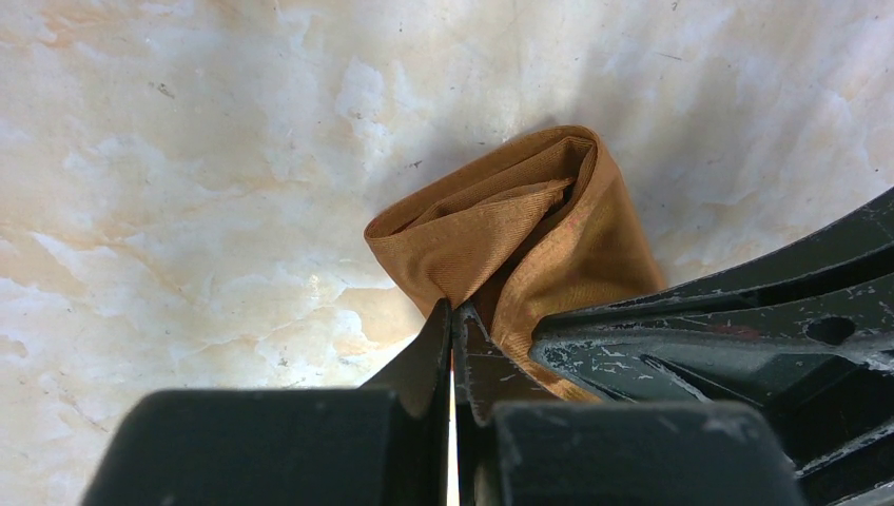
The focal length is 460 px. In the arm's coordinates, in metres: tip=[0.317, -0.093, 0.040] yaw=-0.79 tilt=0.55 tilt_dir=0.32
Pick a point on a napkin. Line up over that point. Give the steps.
Napkin: pixel (506, 231)
Going straight down, the gripper lands at: (436, 279)
Error right in the image ≈ 0.015 m
Error up in the image ≈ 0.028 m
Image right, in the arm's axes = (cos(yaw), sin(yaw)) = (cos(-0.79), sin(-0.79)) = (0.704, -0.710)
Image up, in the arm's axes = (-sin(yaw), cos(yaw)) = (0.710, 0.704)
Move = error right × image right + error up × image up = 0.015 × (0.704, -0.710) + 0.028 × (0.710, 0.704) = (0.030, 0.009) m
New position = tip + move = (0.317, -0.093) + (0.030, 0.009) = (0.347, -0.084) m
Distance to move = √(0.030² + 0.009²) = 0.031 m
Already lined up (within 0.02 m)? 0.031 ≥ 0.02, so no
